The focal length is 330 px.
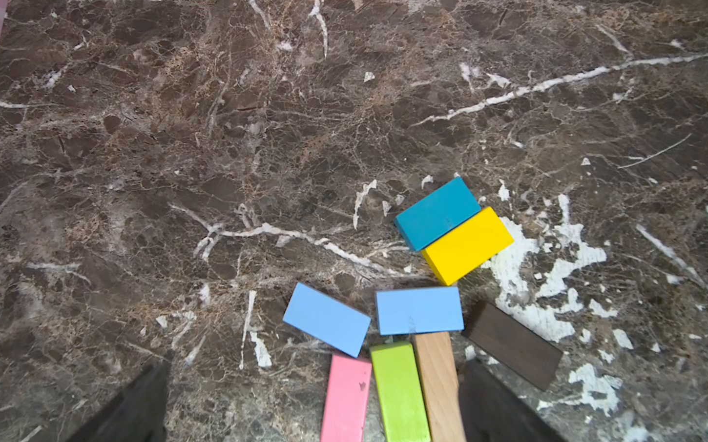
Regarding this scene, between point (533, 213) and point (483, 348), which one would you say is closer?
point (483, 348)

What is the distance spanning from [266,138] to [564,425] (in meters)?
0.303

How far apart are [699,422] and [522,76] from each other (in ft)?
0.874

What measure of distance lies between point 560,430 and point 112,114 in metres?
0.434

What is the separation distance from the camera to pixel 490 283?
0.900ft

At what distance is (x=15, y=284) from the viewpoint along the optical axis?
24.8 cm

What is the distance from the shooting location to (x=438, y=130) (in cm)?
28.9

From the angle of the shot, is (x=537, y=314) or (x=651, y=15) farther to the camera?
(x=651, y=15)

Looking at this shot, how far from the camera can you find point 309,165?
0.912ft

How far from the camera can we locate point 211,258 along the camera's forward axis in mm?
262

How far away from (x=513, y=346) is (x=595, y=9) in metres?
0.288

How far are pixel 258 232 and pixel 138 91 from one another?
0.172m

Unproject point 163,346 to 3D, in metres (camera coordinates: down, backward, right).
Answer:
(0.093, -0.251, -0.153)

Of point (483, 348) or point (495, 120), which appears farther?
point (495, 120)

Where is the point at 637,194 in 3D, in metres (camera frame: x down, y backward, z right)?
(-0.021, -0.291, 0.222)

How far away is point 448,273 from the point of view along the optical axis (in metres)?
0.259

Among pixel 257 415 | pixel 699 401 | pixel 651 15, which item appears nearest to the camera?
pixel 257 415

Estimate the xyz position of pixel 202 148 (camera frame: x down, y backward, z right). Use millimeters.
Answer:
(-61, -274, -135)

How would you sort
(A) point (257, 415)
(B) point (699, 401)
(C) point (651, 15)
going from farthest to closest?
(C) point (651, 15) → (B) point (699, 401) → (A) point (257, 415)

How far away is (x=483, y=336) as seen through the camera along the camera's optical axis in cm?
25.4

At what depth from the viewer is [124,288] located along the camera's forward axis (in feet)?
0.835

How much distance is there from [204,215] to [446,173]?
0.206 meters

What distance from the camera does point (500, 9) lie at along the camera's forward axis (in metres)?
0.308
